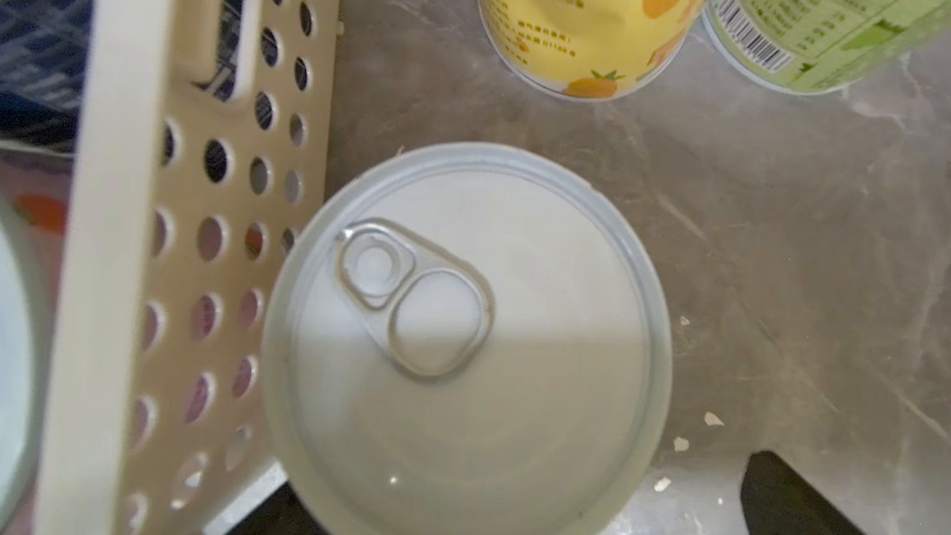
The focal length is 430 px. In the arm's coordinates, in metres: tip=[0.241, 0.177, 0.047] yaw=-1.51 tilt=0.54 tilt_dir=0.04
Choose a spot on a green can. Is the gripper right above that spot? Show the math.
Green can: at (836, 15)
Going straight down, the gripper lands at: (536, 408)
Offset right in the image: about 0.078 m
Offset up in the image: about 0.105 m
Image right, in the arm's axes = (cos(yaw), sin(yaw)) = (cos(-1.51), sin(-1.51)) = (0.061, -0.998)
Image up, in the arm's axes = (-sin(yaw), cos(yaw)) = (0.998, 0.061)
Move = offset right * image right + offset up * image up = 0.078 * (0.061, -0.998) + 0.105 * (0.998, 0.061) = (0.110, -0.071) m
New position = tip + move = (0.241, 0.177) + (0.110, -0.071) = (0.351, 0.106) m
Length of the move = sqrt(0.110^2 + (-0.071)^2) = 0.131 m
Lined up (within 0.02 m)? 0.131 >= 0.02, so no
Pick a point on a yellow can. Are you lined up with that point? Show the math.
Yellow can: at (594, 15)
Going straight down, the gripper lands at: (536, 408)
Offset right in the image: about 0.012 m
Offset up in the image: about 0.098 m
Image right, in the arm's axes = (cos(yaw), sin(yaw)) = (cos(-1.51), sin(-1.51)) = (0.061, -0.998)
Image up, in the arm's axes = (-sin(yaw), cos(yaw)) = (0.998, 0.061)
Move = offset right * image right + offset up * image up = 0.012 * (0.061, -0.998) + 0.098 * (0.998, 0.061) = (0.099, -0.006) m
New position = tip + move = (0.241, 0.177) + (0.099, -0.006) = (0.340, 0.171) m
Length of the move = sqrt(0.099^2 + (-0.006)^2) = 0.099 m
Lined up (within 0.02 m)? 0.099 >= 0.02, so no
